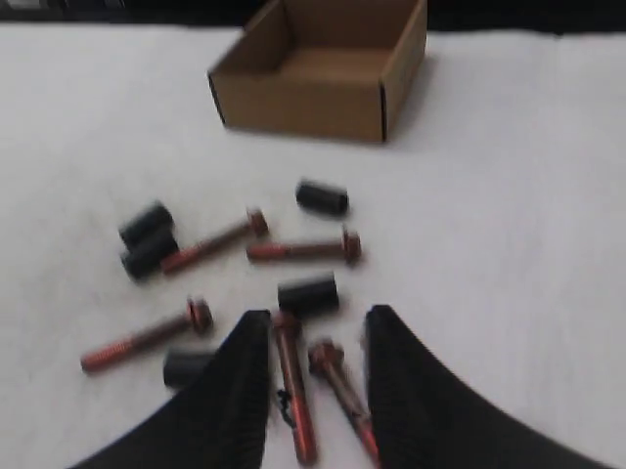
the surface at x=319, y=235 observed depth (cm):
26.8
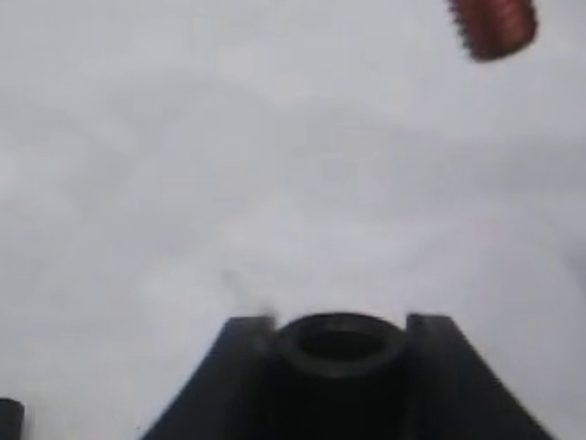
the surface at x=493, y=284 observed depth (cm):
51.2
